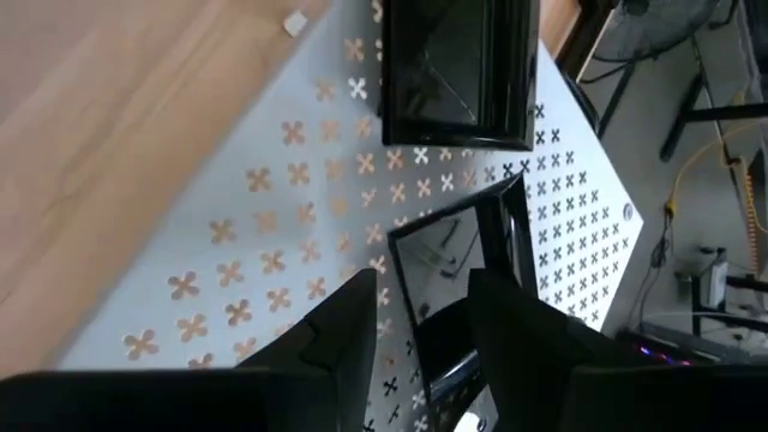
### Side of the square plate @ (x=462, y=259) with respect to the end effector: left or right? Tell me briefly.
Should be right.

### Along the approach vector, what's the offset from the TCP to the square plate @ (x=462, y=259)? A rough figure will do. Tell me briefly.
Close to 0.03 meters.

